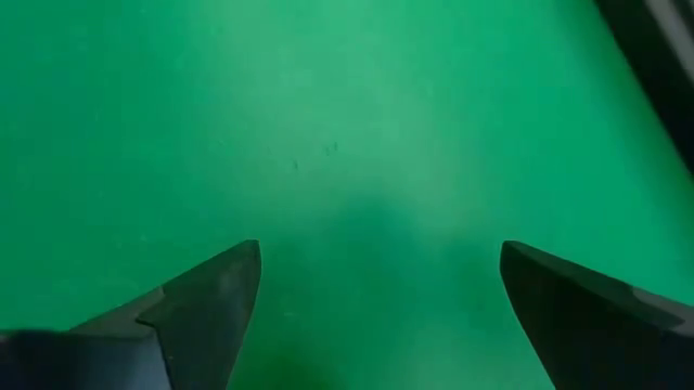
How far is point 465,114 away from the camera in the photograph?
14.0 centimetres

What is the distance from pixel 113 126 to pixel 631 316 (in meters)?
0.175

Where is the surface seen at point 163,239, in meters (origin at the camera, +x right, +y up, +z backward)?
(-0.073, -0.017, -0.138)

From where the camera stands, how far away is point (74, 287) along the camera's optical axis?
0.137 meters

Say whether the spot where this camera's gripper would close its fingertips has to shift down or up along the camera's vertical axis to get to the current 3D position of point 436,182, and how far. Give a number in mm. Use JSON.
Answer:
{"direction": "up", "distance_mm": 24}

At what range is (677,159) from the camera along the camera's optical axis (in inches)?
5.40

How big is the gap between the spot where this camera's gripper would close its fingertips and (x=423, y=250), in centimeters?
3.2

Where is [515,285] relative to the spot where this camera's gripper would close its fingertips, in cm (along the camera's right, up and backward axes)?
(3.6, -0.6, 1.2)

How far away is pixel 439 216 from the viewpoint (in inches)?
5.39

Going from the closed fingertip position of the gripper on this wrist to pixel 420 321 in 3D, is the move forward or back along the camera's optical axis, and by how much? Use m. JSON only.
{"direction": "forward", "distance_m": 0.025}

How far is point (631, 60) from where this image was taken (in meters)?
0.138

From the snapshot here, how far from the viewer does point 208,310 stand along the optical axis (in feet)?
0.239

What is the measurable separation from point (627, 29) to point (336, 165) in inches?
4.88

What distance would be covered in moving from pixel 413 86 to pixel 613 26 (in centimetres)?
8.2

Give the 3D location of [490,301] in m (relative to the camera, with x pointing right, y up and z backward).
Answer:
(0.054, -0.040, -0.134)

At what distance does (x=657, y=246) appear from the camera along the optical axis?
13.5 cm

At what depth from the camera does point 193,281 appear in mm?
75

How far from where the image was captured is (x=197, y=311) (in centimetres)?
6.9

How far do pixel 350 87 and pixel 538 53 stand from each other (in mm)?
77

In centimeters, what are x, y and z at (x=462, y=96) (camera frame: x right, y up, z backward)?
(4.5, 4.0, -14.1)

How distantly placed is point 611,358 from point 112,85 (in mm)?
183

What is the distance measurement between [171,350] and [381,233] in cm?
8.8
